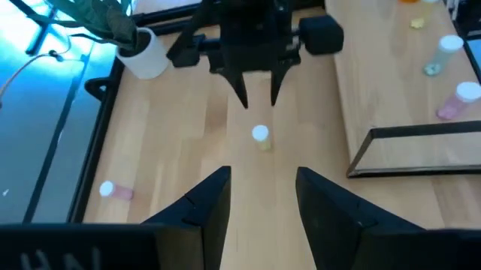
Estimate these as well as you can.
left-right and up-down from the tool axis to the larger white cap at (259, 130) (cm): right 2, down 7
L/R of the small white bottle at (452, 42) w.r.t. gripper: right
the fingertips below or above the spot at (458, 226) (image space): above
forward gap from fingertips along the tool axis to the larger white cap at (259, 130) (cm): 28
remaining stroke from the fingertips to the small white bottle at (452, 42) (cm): 27
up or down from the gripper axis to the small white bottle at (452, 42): up
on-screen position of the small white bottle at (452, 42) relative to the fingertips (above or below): above
